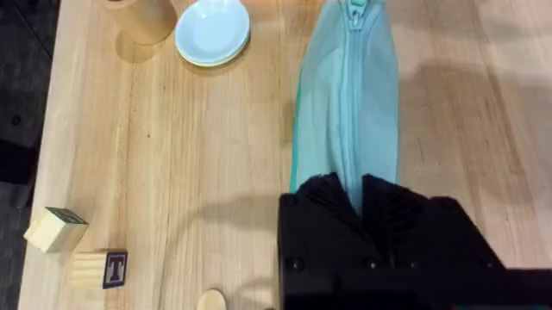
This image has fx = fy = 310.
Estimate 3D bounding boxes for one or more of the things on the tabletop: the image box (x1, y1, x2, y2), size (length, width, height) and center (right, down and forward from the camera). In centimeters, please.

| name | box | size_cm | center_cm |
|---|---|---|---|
| wooden alphabet block | [71, 250, 128, 289] | [3.3, 3.0, 2.9] | [-15.0, 9.8, 26.9] |
| wooden alphabet block | [24, 208, 88, 252] | [3.6, 3.3, 3.0] | [-19.5, 6.9, 28.4] |

